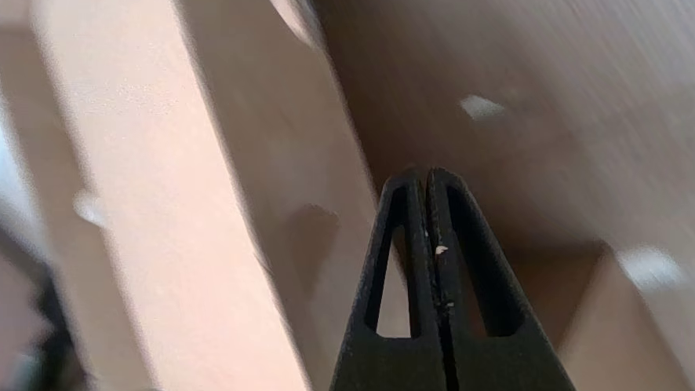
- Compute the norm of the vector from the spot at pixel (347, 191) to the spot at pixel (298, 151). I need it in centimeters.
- 2.0 centimeters
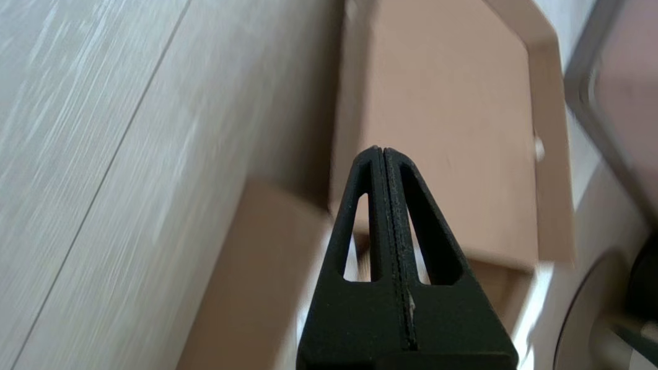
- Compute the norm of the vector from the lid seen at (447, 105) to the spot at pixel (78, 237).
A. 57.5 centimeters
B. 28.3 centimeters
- B
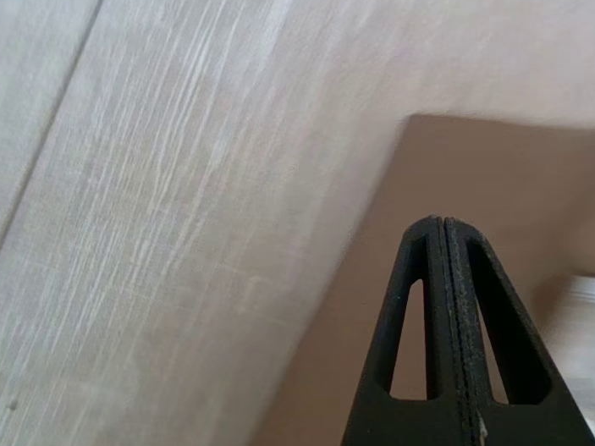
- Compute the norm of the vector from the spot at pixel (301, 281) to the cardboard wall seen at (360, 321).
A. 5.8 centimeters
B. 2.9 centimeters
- B
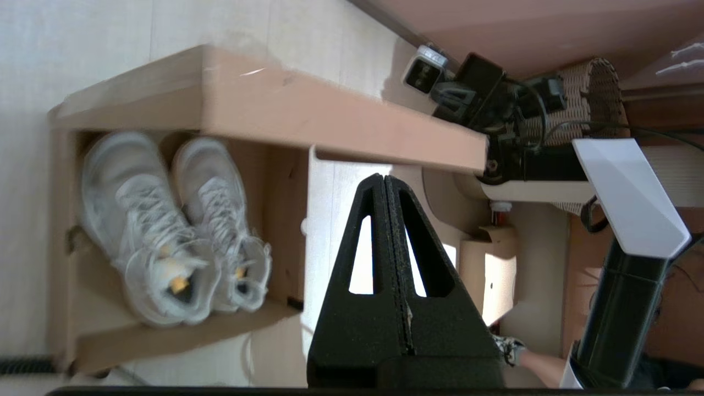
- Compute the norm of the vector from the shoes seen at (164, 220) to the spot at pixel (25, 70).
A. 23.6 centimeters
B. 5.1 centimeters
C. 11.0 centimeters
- A
